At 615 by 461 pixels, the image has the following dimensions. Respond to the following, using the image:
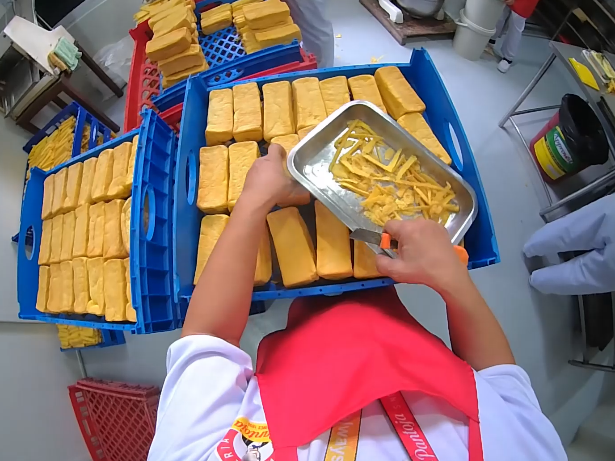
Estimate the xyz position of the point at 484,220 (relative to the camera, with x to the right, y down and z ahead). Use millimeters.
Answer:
(304, -15, 401)

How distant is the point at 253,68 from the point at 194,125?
35.4 cm

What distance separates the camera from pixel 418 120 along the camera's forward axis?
0.502 m

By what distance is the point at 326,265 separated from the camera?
448mm

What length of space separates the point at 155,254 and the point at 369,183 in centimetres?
44.2

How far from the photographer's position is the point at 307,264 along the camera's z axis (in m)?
0.451

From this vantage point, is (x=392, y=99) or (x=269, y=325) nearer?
(x=392, y=99)

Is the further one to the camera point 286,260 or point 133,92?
point 133,92

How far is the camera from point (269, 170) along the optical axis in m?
0.421

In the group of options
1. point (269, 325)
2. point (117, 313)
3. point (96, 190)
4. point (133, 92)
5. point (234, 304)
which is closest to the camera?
point (234, 304)

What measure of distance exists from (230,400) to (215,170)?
16.55 inches

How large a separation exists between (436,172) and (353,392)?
1.332 ft

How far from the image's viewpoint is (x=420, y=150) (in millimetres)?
457

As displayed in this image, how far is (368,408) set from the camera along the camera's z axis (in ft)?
0.722

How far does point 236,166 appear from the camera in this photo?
510mm

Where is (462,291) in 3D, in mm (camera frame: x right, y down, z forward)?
(200, 79, 308)

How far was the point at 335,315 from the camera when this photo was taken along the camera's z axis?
1.399ft

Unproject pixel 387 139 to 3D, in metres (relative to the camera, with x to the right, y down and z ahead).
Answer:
(0.151, -0.169, 0.479)

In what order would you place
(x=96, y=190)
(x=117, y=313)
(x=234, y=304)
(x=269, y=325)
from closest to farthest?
(x=234, y=304) → (x=117, y=313) → (x=96, y=190) → (x=269, y=325)

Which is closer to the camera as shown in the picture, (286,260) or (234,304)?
(234,304)

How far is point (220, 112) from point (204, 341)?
46.9 centimetres

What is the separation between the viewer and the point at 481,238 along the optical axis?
1.346 ft

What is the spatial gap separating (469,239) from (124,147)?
2.565 ft
